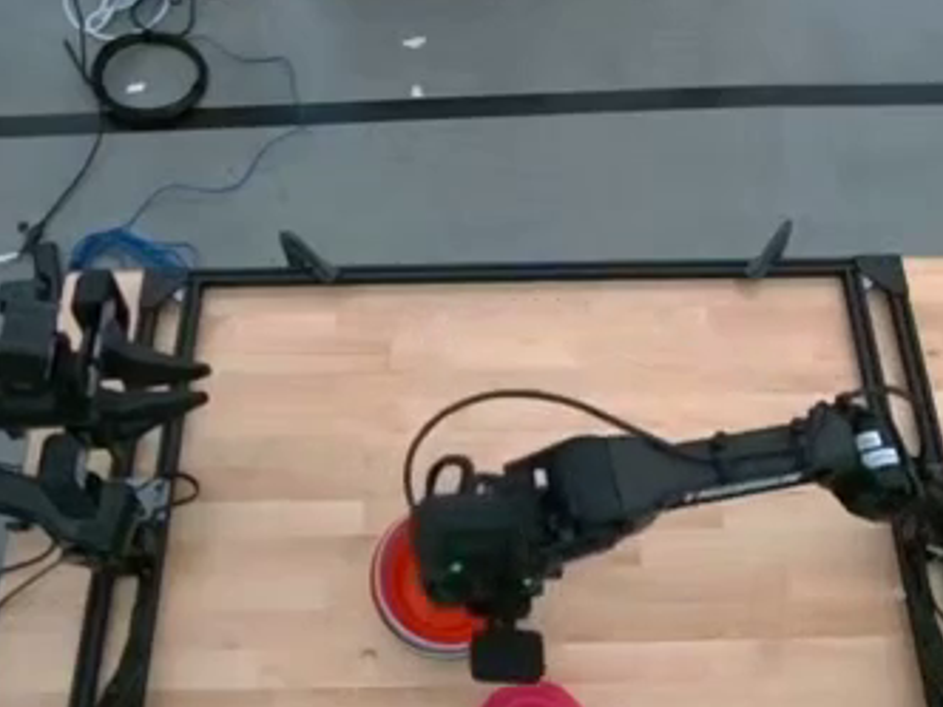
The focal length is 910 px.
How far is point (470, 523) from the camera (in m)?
0.63
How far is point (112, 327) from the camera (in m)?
0.66
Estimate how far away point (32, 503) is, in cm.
89.2
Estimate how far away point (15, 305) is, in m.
0.59
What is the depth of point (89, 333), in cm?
66.4
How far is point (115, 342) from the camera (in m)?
0.65
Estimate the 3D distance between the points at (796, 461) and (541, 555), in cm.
19.6
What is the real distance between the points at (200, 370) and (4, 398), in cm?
12.9
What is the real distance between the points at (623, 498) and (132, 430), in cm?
35.7
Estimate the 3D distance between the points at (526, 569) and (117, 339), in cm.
35.0
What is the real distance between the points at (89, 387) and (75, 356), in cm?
2.5
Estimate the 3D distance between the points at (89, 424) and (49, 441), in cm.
2.9
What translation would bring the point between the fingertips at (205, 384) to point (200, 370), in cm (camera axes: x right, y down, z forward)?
-0.5, -1.1, 0.3
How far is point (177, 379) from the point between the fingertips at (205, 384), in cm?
2.9
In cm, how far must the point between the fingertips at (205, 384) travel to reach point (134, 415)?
5.4
